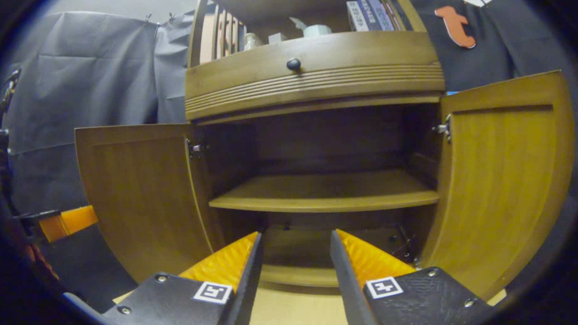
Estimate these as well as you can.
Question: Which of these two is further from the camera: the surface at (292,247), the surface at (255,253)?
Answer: The surface at (292,247) is deeper.

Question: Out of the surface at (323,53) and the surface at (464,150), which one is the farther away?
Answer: Looks like the surface at (323,53).

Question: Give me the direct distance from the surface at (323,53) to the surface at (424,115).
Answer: Somewhere around 29.0cm.

